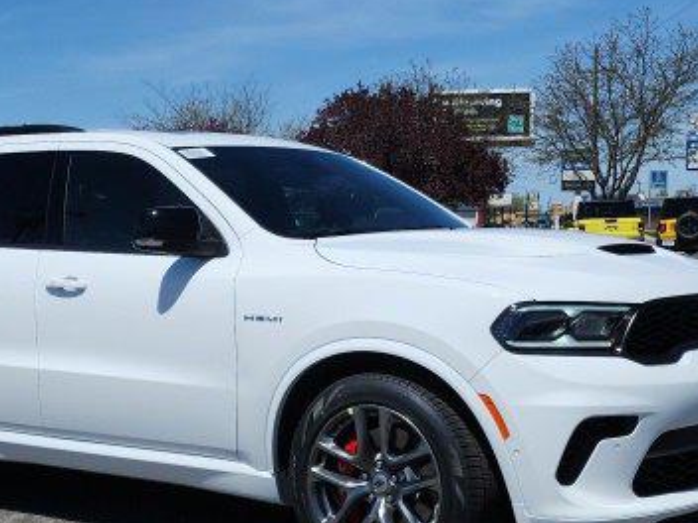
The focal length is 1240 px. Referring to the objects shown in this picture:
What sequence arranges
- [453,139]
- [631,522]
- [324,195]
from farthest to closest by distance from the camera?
[453,139], [324,195], [631,522]

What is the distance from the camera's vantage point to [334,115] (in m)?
47.7

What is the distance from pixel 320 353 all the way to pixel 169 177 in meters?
1.18

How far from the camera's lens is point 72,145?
224 inches

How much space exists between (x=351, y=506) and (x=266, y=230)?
1168mm

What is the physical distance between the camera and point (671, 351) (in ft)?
14.7

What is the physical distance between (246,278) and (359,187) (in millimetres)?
1148

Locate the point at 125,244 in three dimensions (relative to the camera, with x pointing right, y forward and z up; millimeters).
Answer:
(-964, 5336, 75)

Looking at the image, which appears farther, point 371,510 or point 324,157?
point 324,157

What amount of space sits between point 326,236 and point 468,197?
43.6m

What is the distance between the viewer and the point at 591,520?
4248 millimetres

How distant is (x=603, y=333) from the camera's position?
4.33 meters

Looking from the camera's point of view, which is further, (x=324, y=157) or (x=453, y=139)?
(x=453, y=139)

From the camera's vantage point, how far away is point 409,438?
14.9ft

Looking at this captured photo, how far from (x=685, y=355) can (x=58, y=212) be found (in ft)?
9.12

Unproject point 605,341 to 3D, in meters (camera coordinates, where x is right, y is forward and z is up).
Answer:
(0.87, 4.33, -0.28)

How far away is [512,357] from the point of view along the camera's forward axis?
14.1 feet

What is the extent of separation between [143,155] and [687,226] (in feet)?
91.7

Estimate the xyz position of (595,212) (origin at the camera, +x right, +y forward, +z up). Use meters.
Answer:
(6.81, 35.39, 1.32)

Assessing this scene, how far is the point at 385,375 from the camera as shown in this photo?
15.0 ft

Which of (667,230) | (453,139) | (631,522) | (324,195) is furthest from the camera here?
(453,139)

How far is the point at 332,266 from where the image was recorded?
4.73 meters

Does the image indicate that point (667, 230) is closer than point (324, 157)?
No
